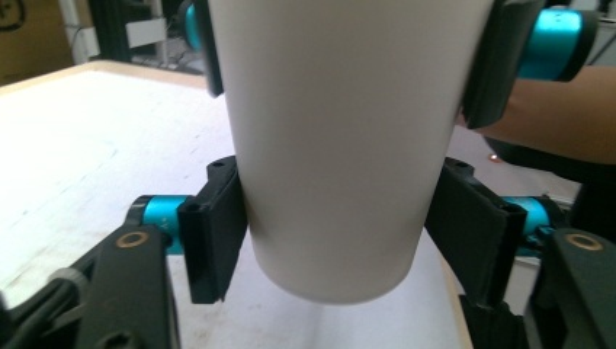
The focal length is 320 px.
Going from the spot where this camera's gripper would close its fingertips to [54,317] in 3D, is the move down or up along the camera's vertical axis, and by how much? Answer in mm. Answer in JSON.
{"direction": "down", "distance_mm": 20}

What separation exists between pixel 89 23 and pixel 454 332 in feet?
7.826

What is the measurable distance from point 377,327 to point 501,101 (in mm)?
160

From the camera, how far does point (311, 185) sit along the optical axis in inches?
2.86

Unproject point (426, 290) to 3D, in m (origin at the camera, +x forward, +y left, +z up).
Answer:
(0.214, -0.081, -0.079)

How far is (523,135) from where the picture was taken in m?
0.297

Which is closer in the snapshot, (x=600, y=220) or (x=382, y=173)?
(x=382, y=173)

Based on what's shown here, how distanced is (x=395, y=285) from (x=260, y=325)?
11.1 cm

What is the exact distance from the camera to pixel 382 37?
0.175 ft

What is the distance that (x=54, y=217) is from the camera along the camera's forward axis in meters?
0.227

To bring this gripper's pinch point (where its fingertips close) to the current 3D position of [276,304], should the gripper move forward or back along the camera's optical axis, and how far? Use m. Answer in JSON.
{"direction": "forward", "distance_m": 0.077}

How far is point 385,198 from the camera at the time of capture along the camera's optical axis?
0.245ft

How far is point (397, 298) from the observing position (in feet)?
0.676

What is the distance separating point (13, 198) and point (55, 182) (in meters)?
0.028

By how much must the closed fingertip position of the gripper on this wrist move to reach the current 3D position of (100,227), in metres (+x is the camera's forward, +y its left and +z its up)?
(0.111, 0.158, -0.031)

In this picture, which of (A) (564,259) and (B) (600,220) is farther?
(B) (600,220)

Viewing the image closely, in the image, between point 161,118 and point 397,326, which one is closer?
point 397,326

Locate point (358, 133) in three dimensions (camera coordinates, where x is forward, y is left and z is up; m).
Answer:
(0.064, -0.010, 0.008)

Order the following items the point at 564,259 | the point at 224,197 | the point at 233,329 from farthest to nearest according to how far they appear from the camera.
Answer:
the point at 233,329, the point at 224,197, the point at 564,259

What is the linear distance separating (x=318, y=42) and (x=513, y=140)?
0.322 m

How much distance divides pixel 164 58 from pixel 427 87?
2.882 meters

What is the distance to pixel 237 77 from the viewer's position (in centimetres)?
6.7

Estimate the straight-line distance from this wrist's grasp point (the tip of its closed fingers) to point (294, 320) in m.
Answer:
0.107

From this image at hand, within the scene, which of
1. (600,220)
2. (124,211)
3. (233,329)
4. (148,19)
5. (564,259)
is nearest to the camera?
(564,259)

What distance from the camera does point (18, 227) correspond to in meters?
0.215

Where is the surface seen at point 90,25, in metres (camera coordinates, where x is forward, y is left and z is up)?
(1.853, 1.289, 0.882)

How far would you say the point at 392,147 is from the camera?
0.219 feet
